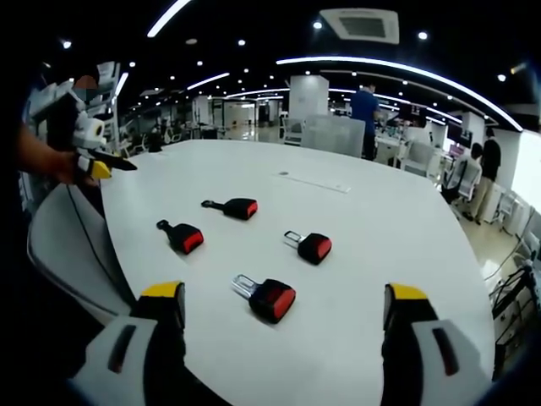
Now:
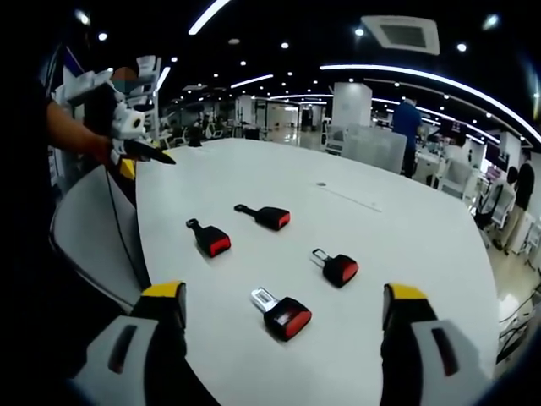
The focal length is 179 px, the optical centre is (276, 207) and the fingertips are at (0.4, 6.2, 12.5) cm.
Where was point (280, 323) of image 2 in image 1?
[266, 305]
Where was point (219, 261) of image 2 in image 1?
[194, 257]
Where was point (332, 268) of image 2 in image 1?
[306, 247]
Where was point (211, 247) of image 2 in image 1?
[185, 244]
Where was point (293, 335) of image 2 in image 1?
[282, 315]
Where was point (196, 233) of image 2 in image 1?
[168, 233]
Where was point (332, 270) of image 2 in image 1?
[307, 249]
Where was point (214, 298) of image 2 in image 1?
[195, 292]
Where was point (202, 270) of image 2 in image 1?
[178, 267]
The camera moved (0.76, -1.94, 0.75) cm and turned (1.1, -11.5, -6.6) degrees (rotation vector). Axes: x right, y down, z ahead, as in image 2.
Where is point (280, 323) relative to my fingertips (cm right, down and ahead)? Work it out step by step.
Match in image 1: (266, 305)
Lens distortion: too large to triangulate
Depth ≈ 18.2 cm
Right of the camera ≈ 0.4 cm
Down from the camera ≈ 14.0 cm
Offset = (right, down, depth) - fingertips = (0.4, 14.0, 18.2) - (0.4, 6.2, 12.5) = (0.0, 7.8, 5.7) cm
Between the fingers? no
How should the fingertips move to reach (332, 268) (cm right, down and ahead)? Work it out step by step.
Match in image 1: (306, 247)
Lens distortion: too large to triangulate
Depth ≈ 26.6 cm
Right of the camera ≈ 9.0 cm
Down from the camera ≈ 9.9 cm
Offset = (right, down, depth) - fingertips = (9.0, 9.9, 26.6) - (0.4, 6.2, 12.5) = (8.6, 3.7, 14.1) cm
Between the fingers? no
